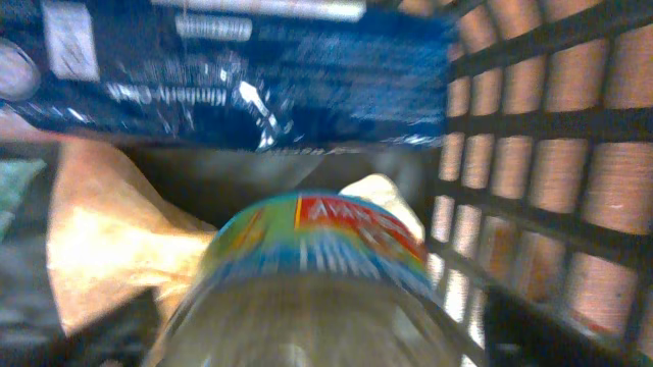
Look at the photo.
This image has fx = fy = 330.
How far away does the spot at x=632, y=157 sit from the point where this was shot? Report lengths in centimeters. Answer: 9.4 centimeters.
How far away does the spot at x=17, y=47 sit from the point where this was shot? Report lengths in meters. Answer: It's 0.109 meters away.
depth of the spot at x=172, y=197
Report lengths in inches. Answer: It's 7.7 inches away.
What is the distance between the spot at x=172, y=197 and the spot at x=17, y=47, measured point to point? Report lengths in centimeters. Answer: Best guess: 10.3 centimeters.
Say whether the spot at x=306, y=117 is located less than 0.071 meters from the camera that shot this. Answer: no
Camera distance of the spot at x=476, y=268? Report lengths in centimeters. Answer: Looks like 16.1 centimeters.
